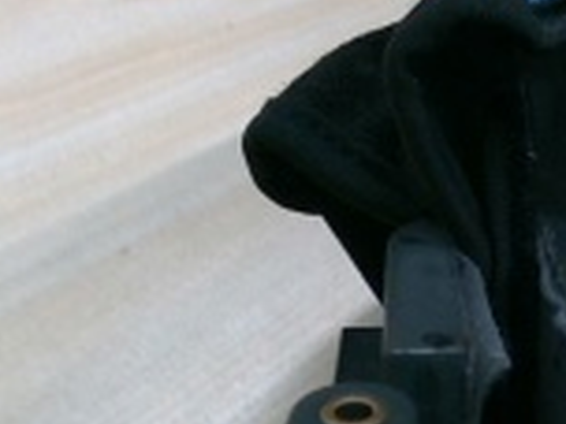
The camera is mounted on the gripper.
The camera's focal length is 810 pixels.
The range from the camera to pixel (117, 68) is 8.6 in.
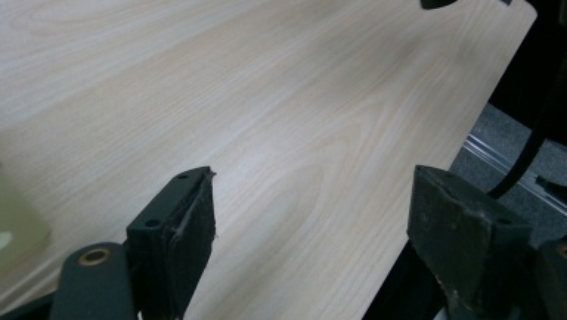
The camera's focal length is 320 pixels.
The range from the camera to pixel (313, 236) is 6.4 in.
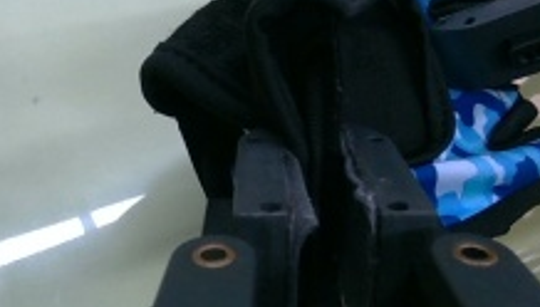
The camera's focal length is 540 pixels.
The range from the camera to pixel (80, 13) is 7.9 in.
